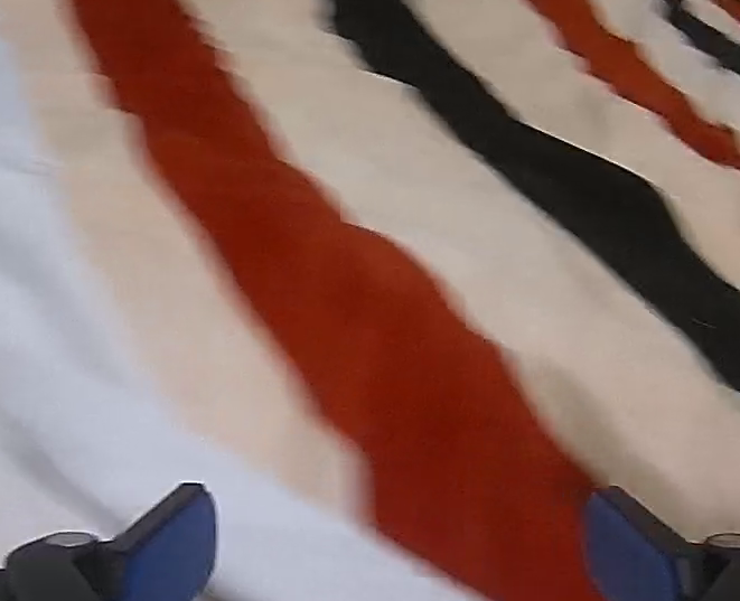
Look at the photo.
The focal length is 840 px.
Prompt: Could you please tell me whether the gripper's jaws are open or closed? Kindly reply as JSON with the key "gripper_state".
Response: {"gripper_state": "open"}

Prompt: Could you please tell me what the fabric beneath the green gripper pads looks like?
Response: The gripper pads are actually blue rather than green, and the fabric beneath them has colored bands on a pale background.

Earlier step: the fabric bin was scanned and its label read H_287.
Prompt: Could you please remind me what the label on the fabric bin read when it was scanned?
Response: The fabric bin's label read H_287.

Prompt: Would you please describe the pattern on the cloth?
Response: Red, black and cream stripes

Prompt: How far from the camera would you say the striped bed blanket at (507,194) is in cm?
Response: 45.0 cm

